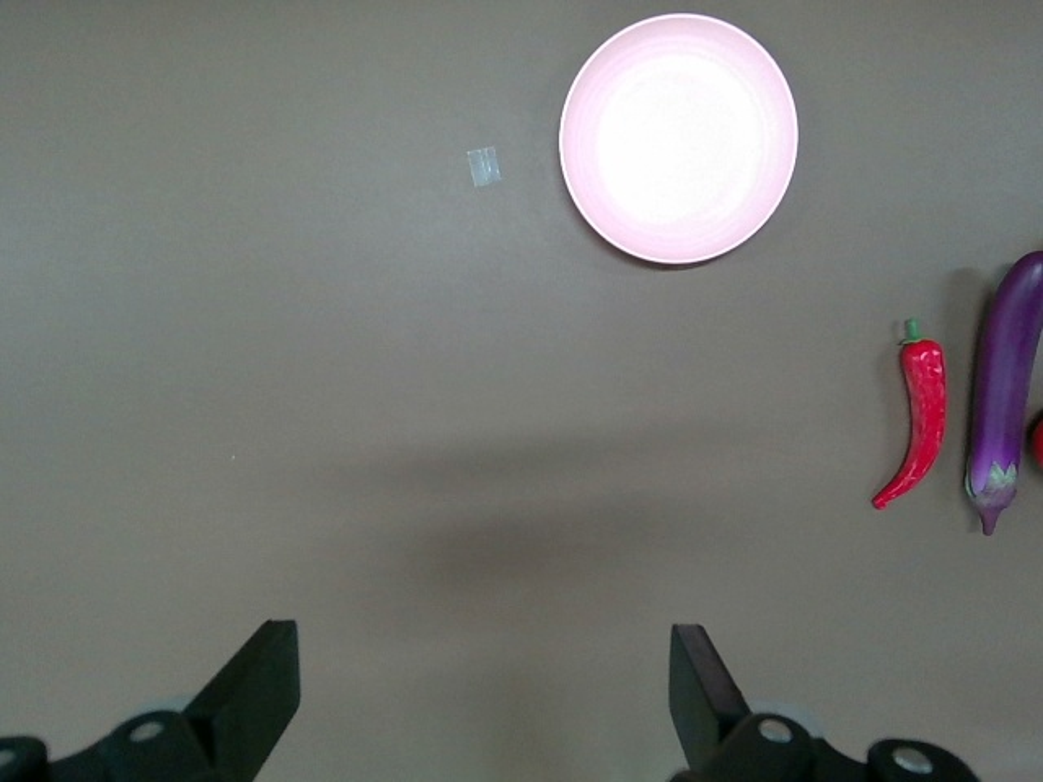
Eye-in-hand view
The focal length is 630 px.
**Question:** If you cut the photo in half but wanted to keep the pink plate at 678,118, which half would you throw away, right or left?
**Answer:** Left.

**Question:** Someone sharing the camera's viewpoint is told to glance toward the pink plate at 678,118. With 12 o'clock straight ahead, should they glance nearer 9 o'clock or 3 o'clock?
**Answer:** 3 o'clock.

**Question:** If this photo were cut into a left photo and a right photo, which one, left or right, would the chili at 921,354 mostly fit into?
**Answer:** Right.

